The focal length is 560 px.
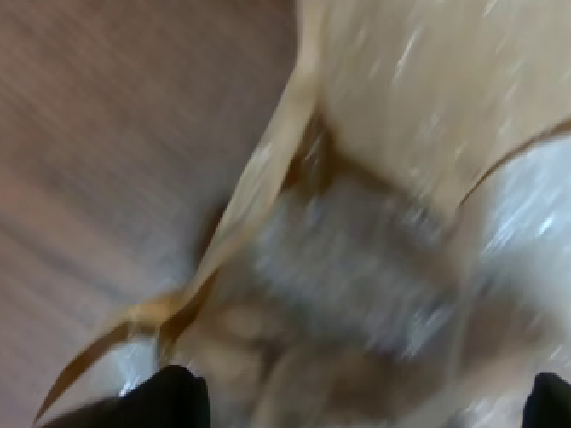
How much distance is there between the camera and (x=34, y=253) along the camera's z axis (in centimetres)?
15.8

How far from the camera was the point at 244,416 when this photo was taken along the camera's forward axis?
0.518 ft

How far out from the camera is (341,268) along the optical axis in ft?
0.473

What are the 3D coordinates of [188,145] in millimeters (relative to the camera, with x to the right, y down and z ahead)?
(-23, -17, 141)

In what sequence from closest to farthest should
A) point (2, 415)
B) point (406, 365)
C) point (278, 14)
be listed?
1. point (278, 14)
2. point (406, 365)
3. point (2, 415)

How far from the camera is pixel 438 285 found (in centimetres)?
14.0

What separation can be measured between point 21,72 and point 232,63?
53 millimetres

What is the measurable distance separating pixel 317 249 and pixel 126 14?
0.238 feet

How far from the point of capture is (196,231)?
0.147 meters

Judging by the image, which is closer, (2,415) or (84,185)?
(84,185)

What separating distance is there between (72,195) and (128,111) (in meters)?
0.028

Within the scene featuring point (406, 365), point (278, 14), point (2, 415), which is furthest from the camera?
point (2, 415)

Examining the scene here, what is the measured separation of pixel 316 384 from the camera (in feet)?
0.504

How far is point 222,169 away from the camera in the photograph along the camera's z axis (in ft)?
0.461

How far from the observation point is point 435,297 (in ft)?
0.462

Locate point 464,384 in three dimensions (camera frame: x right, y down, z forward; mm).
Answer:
(48, 46, 144)

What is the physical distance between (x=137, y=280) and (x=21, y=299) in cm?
3.5

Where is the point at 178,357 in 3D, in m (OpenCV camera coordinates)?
(-0.029, 0.040, 0.159)

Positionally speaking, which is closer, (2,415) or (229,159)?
(229,159)

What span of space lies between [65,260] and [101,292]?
1.3 centimetres

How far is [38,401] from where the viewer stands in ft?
0.565

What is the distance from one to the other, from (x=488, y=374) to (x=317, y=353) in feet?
0.152
